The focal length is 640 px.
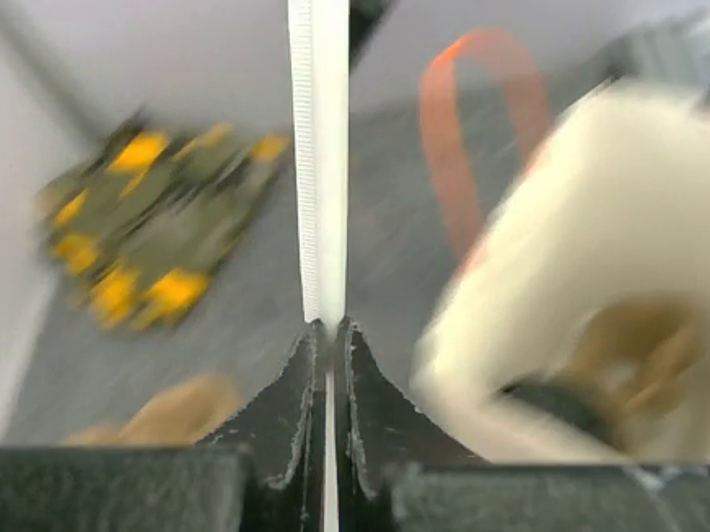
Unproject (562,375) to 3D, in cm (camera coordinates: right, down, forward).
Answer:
(17.9, 9.4, 55.7)

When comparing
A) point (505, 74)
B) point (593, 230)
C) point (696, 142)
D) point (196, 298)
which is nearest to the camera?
point (696, 142)

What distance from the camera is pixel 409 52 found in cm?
79.9

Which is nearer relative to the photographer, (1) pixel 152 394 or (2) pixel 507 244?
(2) pixel 507 244

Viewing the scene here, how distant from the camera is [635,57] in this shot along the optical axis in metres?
0.759

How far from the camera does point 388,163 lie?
0.771 meters

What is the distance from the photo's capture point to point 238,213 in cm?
75.3

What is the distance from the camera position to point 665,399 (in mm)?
487

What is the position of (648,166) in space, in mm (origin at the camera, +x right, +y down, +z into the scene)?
(179, -61, 391)

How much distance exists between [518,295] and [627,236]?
0.362 feet

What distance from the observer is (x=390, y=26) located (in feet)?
2.525

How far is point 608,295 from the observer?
537 mm

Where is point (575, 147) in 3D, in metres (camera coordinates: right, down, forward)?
(0.132, -0.071, 0.385)

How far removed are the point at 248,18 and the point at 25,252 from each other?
40.6 cm

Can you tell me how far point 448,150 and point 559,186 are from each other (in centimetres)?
37.5

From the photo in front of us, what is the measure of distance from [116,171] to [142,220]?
11.0cm

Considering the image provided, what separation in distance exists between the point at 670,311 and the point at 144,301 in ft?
1.729

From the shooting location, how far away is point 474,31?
77.3 centimetres

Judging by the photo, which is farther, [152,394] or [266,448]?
[152,394]

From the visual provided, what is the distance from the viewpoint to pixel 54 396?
704 mm

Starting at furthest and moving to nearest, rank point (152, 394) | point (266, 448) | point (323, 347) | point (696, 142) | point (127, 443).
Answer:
point (152, 394) → point (127, 443) → point (696, 142) → point (323, 347) → point (266, 448)

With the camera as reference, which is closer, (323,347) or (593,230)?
(323,347)

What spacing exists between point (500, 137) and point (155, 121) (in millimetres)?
486
